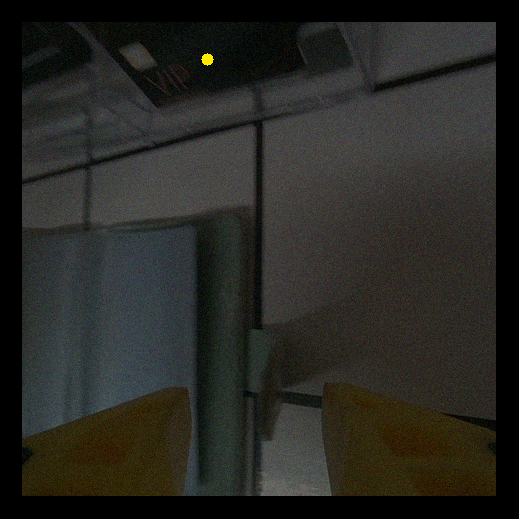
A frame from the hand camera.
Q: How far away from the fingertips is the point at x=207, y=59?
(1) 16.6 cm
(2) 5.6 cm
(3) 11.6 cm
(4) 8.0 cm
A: 3
